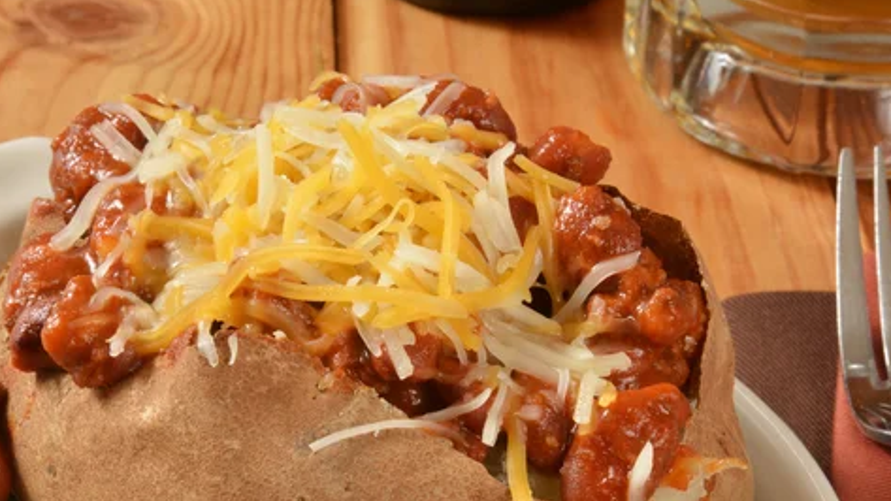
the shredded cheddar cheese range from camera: 26 centimetres
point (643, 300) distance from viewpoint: 27 centimetres
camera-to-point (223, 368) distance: 25 centimetres
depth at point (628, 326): 27 centimetres
